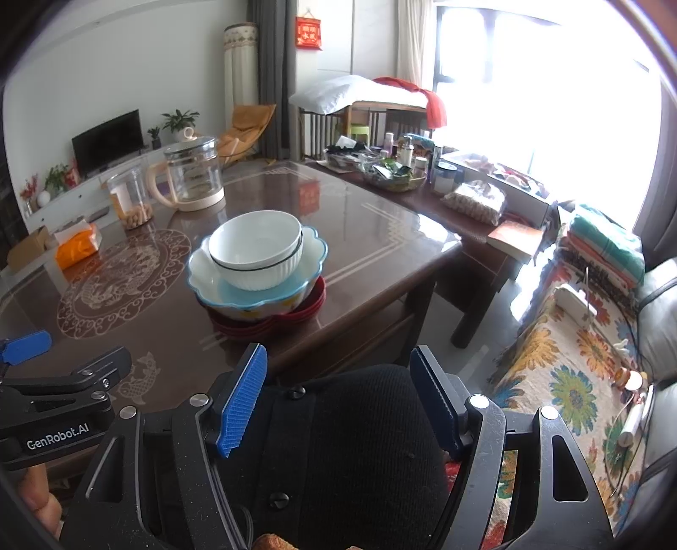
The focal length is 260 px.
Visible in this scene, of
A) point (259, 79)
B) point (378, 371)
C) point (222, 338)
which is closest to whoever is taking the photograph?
point (378, 371)

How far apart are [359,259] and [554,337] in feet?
1.477

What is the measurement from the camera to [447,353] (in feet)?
2.912

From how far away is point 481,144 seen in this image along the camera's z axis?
7.969ft

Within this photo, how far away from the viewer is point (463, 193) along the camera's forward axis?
764 mm

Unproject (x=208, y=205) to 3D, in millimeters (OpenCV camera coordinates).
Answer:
(-340, -201, 627)

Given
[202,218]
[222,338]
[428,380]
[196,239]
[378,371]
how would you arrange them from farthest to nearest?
[202,218] > [196,239] > [222,338] > [378,371] > [428,380]

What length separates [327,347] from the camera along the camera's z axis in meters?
0.445

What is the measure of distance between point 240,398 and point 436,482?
200 mm

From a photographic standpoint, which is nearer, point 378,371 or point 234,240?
point 378,371

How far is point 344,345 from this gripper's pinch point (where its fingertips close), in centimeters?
37.1

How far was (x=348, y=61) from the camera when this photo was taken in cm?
220.0

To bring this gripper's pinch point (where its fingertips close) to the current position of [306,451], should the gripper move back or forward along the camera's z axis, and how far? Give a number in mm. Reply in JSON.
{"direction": "forward", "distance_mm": 67}

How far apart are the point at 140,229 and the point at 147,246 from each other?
0.392ft

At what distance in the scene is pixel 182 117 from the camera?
83.07 inches

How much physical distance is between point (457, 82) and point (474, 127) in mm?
627

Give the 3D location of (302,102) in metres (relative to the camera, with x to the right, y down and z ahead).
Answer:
(-0.269, -1.474, 1.802)

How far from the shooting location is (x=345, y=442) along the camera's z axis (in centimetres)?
19.9

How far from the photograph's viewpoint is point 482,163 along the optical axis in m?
0.871

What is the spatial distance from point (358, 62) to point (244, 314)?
3.295m

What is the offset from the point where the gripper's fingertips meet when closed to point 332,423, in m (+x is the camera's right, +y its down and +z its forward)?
(-0.003, 0.097, 0.088)

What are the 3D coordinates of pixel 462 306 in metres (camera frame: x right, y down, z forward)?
(0.444, 0.092, 0.833)

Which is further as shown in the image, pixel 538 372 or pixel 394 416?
pixel 538 372

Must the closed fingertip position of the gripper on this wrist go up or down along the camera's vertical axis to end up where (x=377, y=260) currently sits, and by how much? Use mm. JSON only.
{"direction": "up", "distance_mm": 71}

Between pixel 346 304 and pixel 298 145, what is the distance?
256.4 centimetres

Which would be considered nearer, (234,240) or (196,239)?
(234,240)

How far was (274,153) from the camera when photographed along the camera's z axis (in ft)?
8.445
